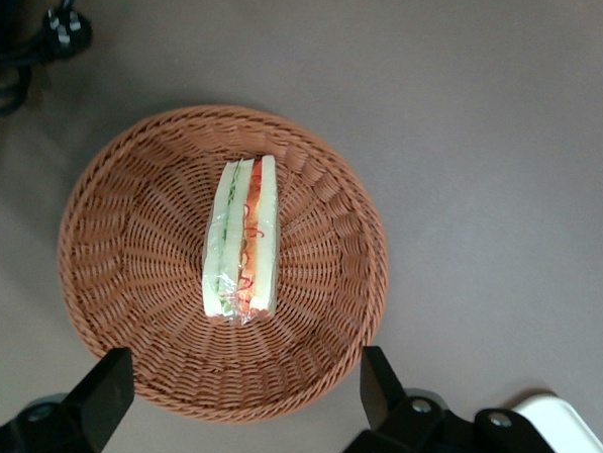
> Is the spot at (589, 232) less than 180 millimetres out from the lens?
nope
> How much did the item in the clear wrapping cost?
Can't tell from the photo.
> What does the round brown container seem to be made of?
It seems to be made of woven wicker.
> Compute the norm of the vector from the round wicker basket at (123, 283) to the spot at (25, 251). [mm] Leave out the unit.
110
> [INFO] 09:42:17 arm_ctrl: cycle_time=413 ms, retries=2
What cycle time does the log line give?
413 ms
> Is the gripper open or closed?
It is open.
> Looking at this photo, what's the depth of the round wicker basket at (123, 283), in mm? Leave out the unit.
399
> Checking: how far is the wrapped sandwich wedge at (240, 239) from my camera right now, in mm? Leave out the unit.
295
